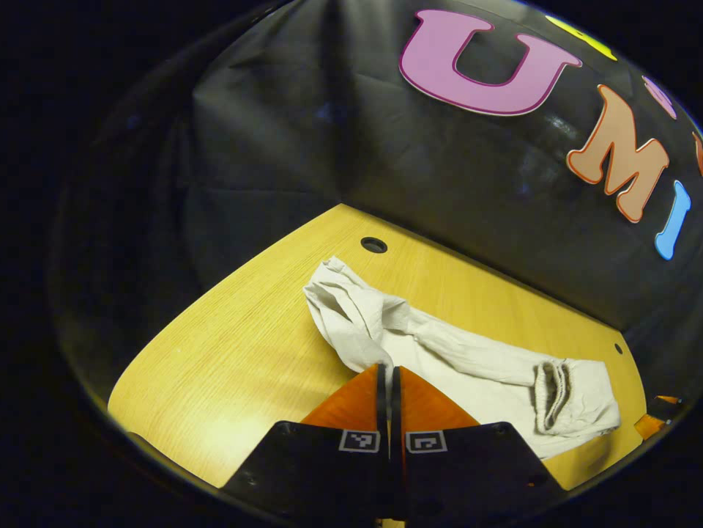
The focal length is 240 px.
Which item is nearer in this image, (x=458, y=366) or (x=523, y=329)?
(x=458, y=366)

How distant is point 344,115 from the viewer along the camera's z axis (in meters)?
0.38

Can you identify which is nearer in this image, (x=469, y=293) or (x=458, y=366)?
(x=458, y=366)

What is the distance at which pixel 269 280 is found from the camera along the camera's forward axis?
1.021 feet

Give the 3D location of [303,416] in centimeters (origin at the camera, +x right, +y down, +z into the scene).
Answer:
(-5.1, 15.4, 16.8)

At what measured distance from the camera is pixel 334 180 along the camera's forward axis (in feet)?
1.64

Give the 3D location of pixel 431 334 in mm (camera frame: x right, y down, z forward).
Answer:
(92, 94, 251)

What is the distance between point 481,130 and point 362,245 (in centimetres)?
33.9

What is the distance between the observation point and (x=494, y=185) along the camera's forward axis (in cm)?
37.1

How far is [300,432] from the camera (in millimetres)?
64

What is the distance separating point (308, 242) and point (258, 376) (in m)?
0.27

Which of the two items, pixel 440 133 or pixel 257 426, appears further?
pixel 440 133

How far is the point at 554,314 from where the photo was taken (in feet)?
1.27

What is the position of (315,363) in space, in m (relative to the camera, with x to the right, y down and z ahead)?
(-0.041, 0.115, 0.222)

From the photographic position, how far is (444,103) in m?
0.30

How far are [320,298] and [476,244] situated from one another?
0.42 m

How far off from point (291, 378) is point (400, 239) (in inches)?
15.39

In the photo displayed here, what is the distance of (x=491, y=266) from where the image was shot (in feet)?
1.61

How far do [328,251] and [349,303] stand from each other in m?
0.22

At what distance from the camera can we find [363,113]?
1.215 feet

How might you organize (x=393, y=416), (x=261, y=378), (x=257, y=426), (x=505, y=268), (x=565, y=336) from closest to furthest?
(x=393, y=416) → (x=257, y=426) → (x=261, y=378) → (x=565, y=336) → (x=505, y=268)

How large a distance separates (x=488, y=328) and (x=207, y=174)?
68.9cm

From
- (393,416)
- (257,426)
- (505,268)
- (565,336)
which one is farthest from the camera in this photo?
(505,268)
